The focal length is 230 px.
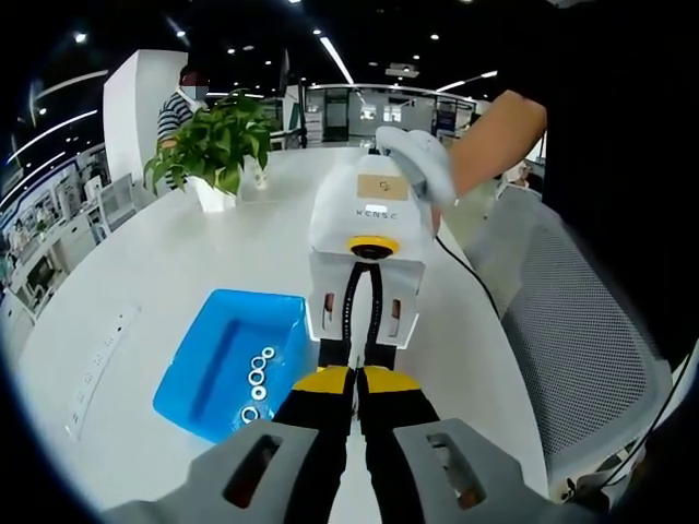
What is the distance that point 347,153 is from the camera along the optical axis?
1348 mm

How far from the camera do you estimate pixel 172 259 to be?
1.270 ft

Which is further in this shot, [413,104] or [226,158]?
[413,104]

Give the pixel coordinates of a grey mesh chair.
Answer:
(568, 318)

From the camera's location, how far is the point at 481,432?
0.502ft

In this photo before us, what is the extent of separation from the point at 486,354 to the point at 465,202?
3.408m

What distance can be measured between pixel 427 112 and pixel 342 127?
2351 millimetres

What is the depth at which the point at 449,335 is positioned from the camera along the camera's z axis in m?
0.259

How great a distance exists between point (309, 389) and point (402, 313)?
9.7 centimetres

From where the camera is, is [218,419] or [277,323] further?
[277,323]

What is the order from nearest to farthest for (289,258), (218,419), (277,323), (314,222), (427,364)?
(314,222), (218,419), (427,364), (277,323), (289,258)

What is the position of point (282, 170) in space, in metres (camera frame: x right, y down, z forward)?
(-0.329, -0.423, 0.971)

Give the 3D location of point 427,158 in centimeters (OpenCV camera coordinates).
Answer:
(3.9, -5.5, 11.0)

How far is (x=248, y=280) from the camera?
34.2cm

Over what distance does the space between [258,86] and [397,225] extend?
19.850 ft

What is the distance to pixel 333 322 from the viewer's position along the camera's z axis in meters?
0.162

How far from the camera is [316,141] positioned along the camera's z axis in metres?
5.778

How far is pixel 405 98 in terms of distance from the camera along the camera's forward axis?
485.7 centimetres
